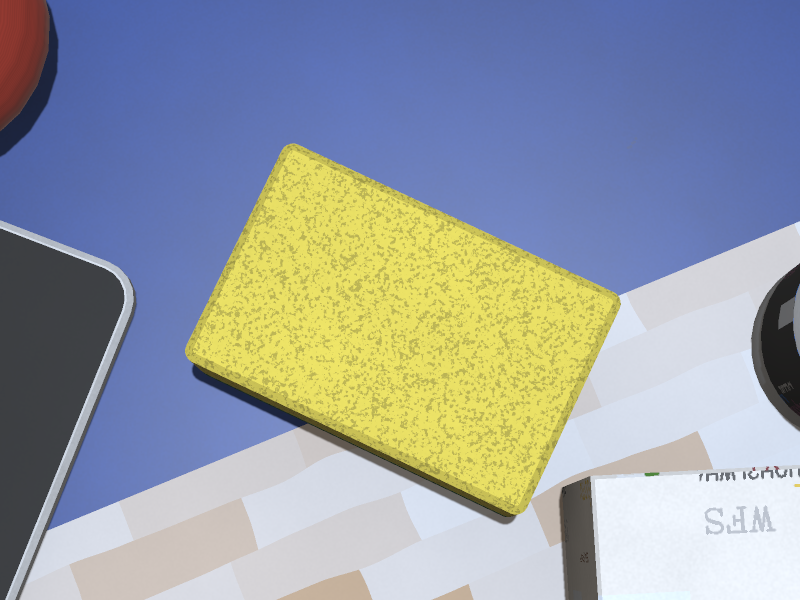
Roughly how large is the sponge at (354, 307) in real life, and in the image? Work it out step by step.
Physical size ≈ 8.6 cm
Opposite edges: (233, 250), (571, 410)
Size in the image = √((571 - 233)² + (410 - 250)²) = 374 px
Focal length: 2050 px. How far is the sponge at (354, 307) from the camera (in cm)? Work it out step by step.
Depth = focal length × physical size / size in the image = 2050 × 8.6 / 374 = 47.1 cm
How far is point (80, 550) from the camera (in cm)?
50.6
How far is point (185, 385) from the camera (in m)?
0.512
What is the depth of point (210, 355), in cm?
47.1
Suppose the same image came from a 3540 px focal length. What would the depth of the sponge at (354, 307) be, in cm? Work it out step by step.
Depth = focal length × physical size / size in the image = 3540 × 8.6 / 374 = 81.4 cm
